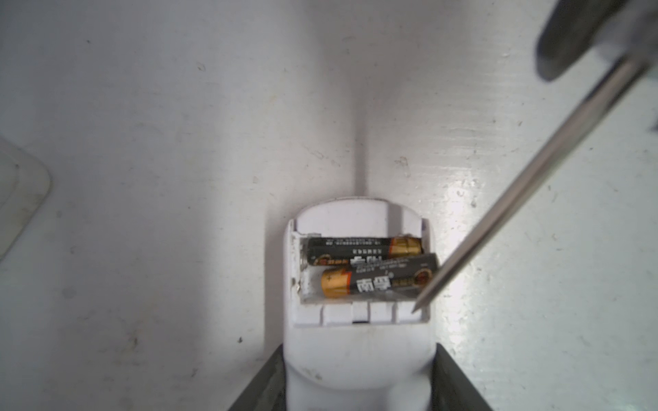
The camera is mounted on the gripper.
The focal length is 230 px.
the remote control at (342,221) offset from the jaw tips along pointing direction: 1.5 cm
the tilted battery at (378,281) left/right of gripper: right
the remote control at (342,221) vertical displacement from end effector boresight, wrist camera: up 4.9 cm
